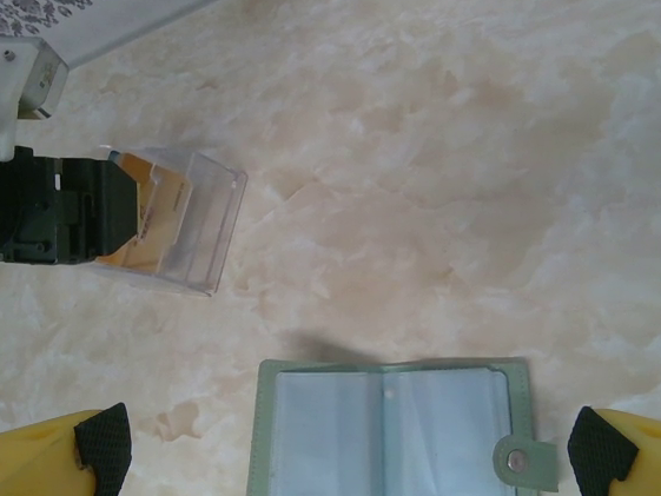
1. If you measured from the camera, how much farther would the spot at (286,185) be than the spot at (346,357)?
A: 72 mm
B: 150 mm
A
2. Along the viewing direction, how far away is the card holder at pixel (391,448)?
A: 179 mm
B: 258 mm
B
3. Tell me the distance between the card holder at pixel (391,448) and the spot at (225,26).
A: 112 mm
B: 836 mm
C: 428 mm
D: 219 mm
C
4. How far is it from the spot at (286,185) over to the spot at (13,363)?
A: 598 mm
B: 325 mm
B
